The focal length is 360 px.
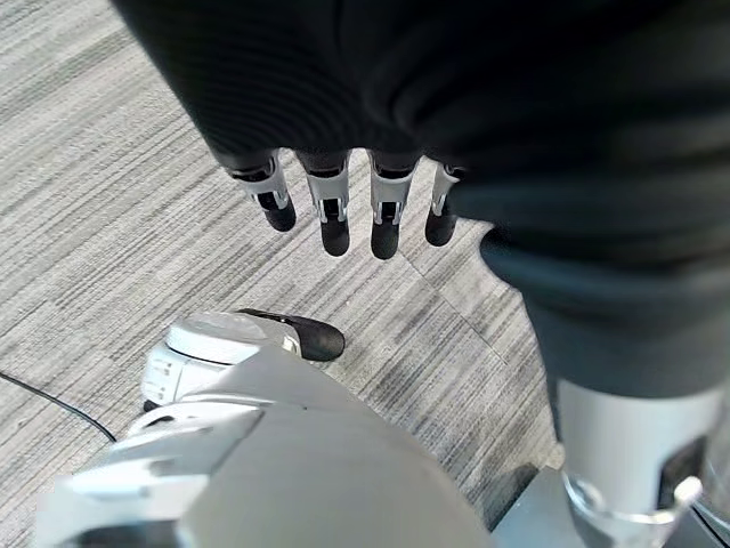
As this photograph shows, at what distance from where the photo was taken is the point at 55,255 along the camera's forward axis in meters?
0.522

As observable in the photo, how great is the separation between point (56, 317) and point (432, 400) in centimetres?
57.0

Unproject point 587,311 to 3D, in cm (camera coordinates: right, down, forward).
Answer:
(4.9, 0.4, 8.1)

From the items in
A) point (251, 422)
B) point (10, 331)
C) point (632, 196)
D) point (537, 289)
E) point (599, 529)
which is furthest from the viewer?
point (10, 331)

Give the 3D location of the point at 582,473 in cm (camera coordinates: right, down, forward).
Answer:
(5.5, 4.7, 9.4)

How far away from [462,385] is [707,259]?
1.808ft

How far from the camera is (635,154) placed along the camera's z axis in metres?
0.063

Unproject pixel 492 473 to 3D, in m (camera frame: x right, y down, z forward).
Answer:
(0.195, 0.292, 0.583)

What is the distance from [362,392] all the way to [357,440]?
1.418 ft

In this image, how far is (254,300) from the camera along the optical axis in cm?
55.3

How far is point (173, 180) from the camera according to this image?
0.563 meters

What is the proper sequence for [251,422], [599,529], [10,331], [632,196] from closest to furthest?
1. [632,196]
2. [599,529]
3. [251,422]
4. [10,331]

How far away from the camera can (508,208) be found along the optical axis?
0.269 ft

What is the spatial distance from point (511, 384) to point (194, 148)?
2.143 feet

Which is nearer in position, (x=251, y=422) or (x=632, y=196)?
(x=632, y=196)

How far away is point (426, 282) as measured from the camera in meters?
0.603

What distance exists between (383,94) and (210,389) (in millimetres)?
151

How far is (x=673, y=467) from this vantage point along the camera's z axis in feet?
0.264

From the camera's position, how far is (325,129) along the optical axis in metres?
0.115

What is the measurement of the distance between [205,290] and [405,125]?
53.0 centimetres

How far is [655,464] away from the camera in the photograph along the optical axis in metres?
0.081

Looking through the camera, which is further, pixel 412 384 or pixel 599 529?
pixel 412 384

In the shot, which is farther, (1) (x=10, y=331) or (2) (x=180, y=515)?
(1) (x=10, y=331)
